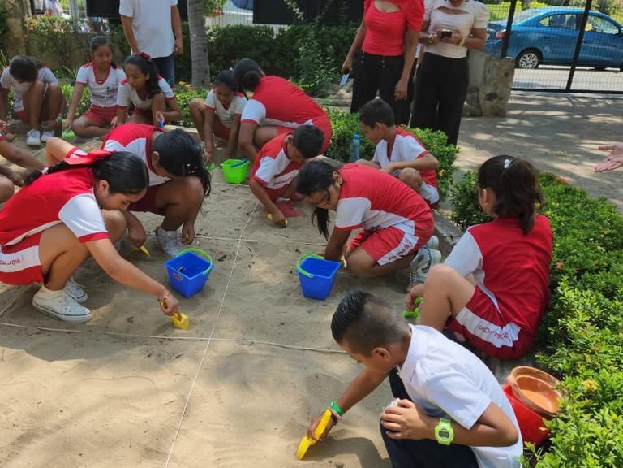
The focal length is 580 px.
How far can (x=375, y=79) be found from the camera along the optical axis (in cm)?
543

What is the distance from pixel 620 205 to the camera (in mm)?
5263

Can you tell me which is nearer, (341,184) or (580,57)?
(341,184)

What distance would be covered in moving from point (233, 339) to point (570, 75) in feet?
29.4

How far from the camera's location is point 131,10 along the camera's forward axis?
5.92 m

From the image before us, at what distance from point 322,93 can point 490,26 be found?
357 centimetres

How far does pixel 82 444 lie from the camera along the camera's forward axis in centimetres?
218

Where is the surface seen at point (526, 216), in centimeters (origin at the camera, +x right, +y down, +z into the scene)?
(92, -7, 253)

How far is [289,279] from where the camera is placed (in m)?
3.56

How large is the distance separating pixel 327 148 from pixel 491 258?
278 centimetres

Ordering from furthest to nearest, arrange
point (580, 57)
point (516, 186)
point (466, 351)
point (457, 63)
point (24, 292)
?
point (580, 57) > point (457, 63) > point (24, 292) > point (516, 186) > point (466, 351)

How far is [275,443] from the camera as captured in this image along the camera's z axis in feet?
7.47

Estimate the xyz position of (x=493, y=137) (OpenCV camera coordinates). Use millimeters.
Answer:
(2256, -1195, 7319)

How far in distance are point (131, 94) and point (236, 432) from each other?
3.85 m

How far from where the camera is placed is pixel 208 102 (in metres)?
5.20

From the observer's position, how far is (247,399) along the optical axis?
250 cm

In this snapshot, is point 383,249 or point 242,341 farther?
point 383,249

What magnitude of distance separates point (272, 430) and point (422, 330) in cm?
86

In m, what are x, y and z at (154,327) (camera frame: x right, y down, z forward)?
(-0.82, 0.49, 2.97)

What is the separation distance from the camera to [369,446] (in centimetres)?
230

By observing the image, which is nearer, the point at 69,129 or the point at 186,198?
the point at 186,198

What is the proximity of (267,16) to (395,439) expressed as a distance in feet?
31.9

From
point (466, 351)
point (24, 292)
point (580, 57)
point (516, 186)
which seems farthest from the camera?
point (580, 57)
